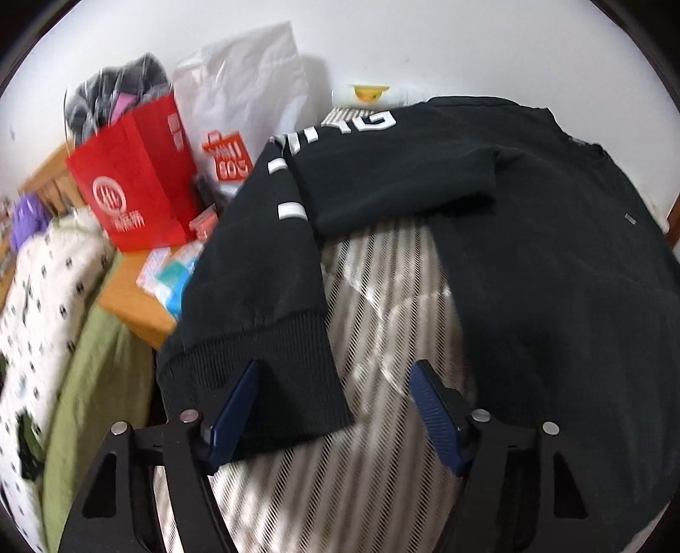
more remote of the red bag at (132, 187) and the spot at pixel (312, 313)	the red bag at (132, 187)
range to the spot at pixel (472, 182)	16.9 centimeters
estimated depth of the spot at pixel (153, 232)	41.0 centimeters
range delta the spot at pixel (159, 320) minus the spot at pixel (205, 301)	22.3 centimeters
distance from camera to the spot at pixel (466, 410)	7.6 centimeters
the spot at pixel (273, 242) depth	15.2 centimeters
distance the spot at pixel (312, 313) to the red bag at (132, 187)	43.9 centimeters
